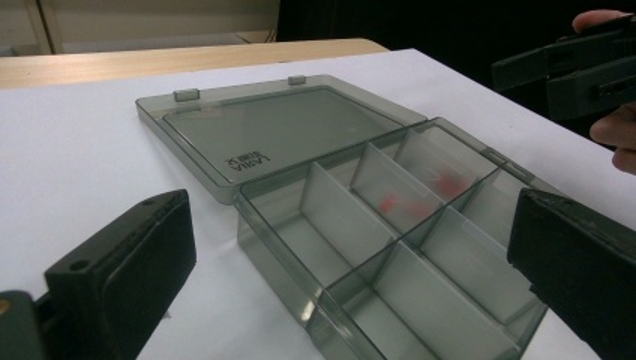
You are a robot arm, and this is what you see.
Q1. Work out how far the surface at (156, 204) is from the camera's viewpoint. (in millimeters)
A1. 78

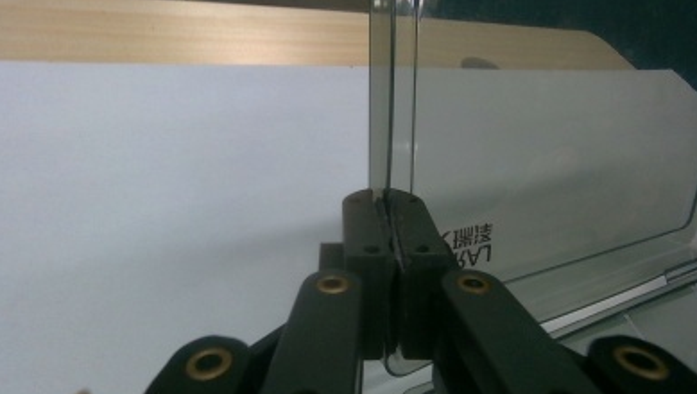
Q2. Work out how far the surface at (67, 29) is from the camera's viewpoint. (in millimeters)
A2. 229

